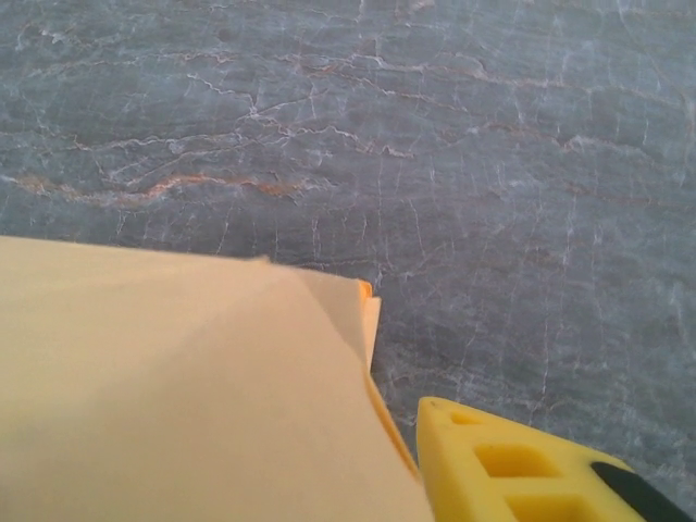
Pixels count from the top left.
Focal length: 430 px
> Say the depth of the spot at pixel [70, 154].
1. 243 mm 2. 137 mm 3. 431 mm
1.
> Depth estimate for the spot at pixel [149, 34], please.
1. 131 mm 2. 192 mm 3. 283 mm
3.
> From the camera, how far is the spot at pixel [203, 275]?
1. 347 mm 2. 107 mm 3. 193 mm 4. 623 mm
3.
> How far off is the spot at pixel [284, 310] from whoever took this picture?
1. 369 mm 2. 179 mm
2.
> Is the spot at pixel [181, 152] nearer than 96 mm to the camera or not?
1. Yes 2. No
2.
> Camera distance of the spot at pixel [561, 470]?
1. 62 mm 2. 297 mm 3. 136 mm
1.
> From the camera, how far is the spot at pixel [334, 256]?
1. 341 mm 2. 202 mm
2.
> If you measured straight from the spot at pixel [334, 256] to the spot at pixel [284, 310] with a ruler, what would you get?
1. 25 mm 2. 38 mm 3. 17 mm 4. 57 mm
2.
